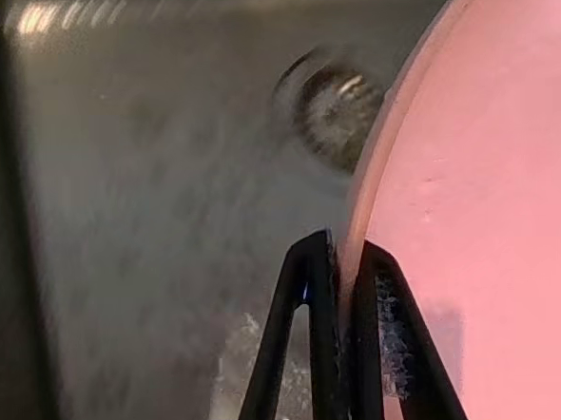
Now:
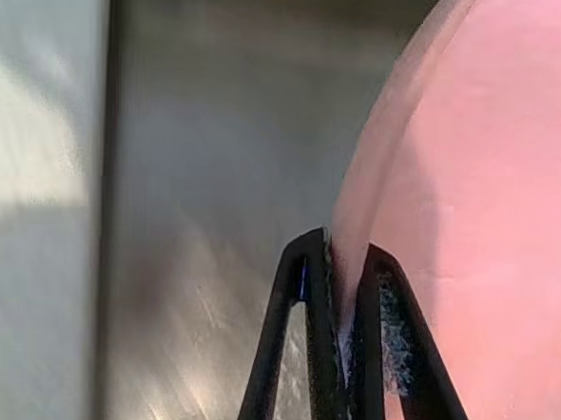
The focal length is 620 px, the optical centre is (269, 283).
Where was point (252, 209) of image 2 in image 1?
[157, 156]
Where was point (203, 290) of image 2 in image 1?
[124, 242]
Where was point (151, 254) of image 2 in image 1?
[66, 218]
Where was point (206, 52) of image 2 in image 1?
[78, 24]
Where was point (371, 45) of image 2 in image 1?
out of view
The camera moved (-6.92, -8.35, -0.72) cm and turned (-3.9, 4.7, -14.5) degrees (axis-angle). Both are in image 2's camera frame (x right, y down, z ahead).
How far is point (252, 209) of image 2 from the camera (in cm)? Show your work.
Match in image 1: (157, 156)
Lens distortion: small
With the camera's turn undone = (157, 156) rotated by (3.9, -4.7, 14.5) degrees = (144, 78)
Shift in y = 78 - 209 = -131 px
Pixels from centre = 78 - 283 = -205 px
Depth = (focal length · move down - pixels from centre · move ahead) / shift = (620 · (-8.35) - (-205) · (-0.72)) / (-131) = (-5177 - 147.6) / (-131) = -5324.6 / (-131) = 40.6 cm
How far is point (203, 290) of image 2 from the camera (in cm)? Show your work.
Match in image 1: (124, 242)
Lens distortion: small
With the camera's turn undone = (124, 242) rotated by (3.9, -4.7, 14.5) degrees = (89, 156)
Shift in y = 156 - 290 = -134 px
Pixels from centre = 156 - 283 = -127 px
Depth = (focal length · move down - pixels from centre · move ahead) / shift = (620 · (-8.35) - (-127) · (-0.72)) / (-134) = (-5177 - 91.44) / (-134) = -5268.44 / (-134) = 39.3 cm
